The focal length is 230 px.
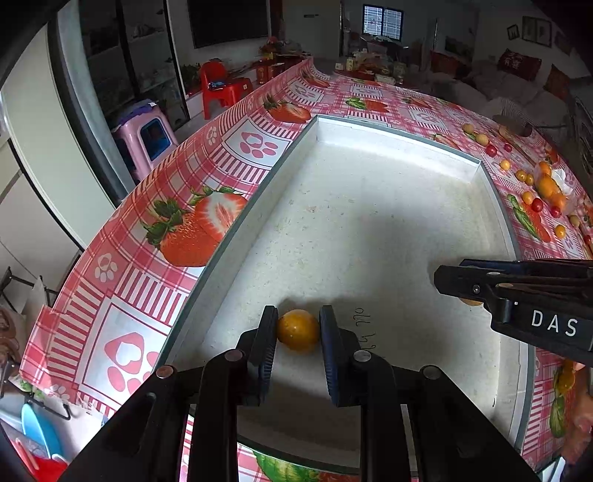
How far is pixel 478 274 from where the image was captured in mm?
96

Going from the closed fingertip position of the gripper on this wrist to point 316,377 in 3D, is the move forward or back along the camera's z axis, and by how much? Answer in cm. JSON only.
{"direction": "back", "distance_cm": 2.1}

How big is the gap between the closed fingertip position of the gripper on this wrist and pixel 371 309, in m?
0.044

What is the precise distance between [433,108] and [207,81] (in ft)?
5.965

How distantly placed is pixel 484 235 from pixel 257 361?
8.72 inches

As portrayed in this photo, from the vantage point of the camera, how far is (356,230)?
0.549ft

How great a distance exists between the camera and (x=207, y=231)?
0.545 ft

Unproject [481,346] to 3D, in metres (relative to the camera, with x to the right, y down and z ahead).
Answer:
(0.126, 0.064, 0.110)

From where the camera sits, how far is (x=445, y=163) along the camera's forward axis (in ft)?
0.693

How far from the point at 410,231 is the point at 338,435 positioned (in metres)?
0.152

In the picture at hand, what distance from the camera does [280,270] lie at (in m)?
0.149

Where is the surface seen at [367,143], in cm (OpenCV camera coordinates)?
(7.9, -12.7, 23.4)

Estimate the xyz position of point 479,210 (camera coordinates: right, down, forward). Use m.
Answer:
(0.193, -0.046, 0.186)

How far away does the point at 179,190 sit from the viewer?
0.526 feet

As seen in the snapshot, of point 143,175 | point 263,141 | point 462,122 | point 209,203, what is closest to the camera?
point 209,203

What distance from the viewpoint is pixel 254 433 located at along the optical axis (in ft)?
0.295

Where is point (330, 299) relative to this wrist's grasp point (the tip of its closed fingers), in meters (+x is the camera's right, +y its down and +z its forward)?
(0.019, -0.007, 0.006)

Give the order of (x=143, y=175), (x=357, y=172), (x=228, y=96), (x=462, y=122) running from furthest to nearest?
1. (x=228, y=96)
2. (x=143, y=175)
3. (x=462, y=122)
4. (x=357, y=172)

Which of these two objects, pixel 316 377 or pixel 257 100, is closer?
pixel 316 377

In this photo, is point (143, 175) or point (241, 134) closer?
point (241, 134)

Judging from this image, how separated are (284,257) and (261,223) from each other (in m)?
0.033

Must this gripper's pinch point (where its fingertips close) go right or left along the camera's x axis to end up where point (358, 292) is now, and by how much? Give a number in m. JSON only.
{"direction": "right", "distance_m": 0.038}

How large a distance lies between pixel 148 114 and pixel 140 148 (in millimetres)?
189

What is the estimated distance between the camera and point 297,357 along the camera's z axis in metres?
0.116

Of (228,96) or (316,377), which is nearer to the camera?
(316,377)

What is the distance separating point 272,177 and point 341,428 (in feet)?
0.554

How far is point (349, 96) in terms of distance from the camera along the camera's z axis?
390 mm
